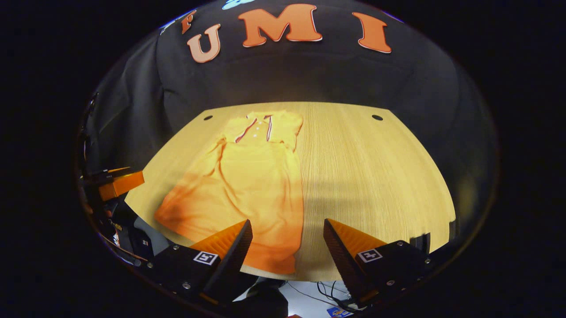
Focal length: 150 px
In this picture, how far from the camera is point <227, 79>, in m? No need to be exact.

0.60 metres

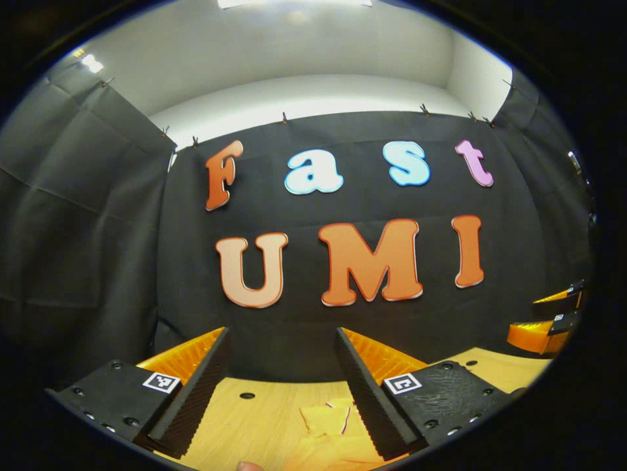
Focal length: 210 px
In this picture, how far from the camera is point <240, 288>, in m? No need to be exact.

0.74 metres

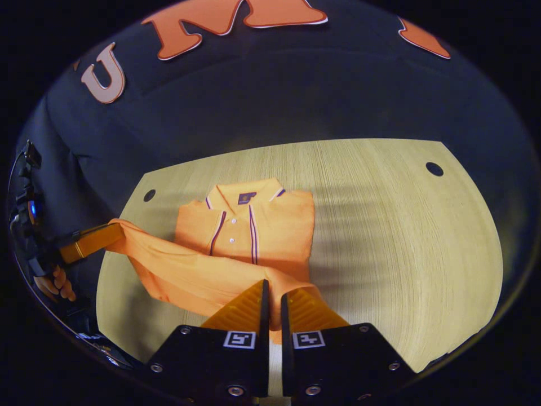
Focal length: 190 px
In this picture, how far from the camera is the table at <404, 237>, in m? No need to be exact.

0.26 metres

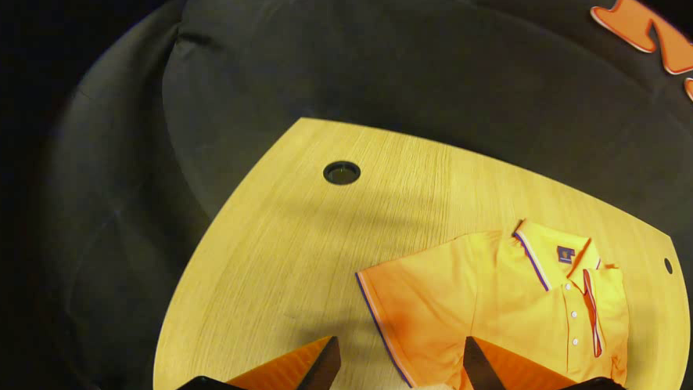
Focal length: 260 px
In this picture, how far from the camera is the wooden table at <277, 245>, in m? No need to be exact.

0.28 metres

